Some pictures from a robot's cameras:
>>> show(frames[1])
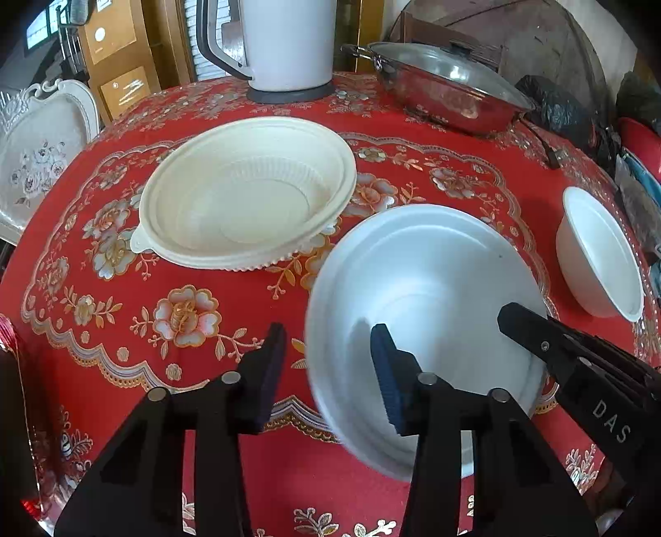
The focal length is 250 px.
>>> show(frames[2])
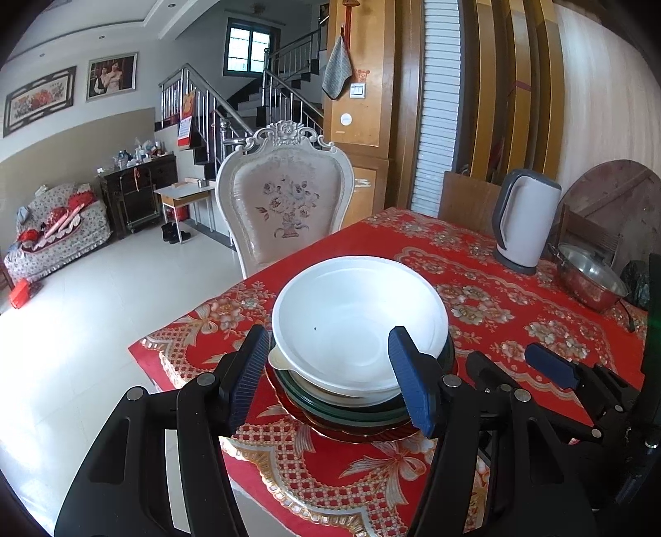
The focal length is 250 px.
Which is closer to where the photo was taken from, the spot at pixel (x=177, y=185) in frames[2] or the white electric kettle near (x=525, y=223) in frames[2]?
The white electric kettle near (x=525, y=223) in frames[2].
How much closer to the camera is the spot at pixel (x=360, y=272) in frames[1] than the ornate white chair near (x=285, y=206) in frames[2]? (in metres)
0.719 metres.
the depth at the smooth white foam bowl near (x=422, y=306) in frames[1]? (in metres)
About 0.143 metres.
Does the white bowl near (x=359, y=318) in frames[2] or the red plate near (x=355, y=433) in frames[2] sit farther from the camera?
The white bowl.
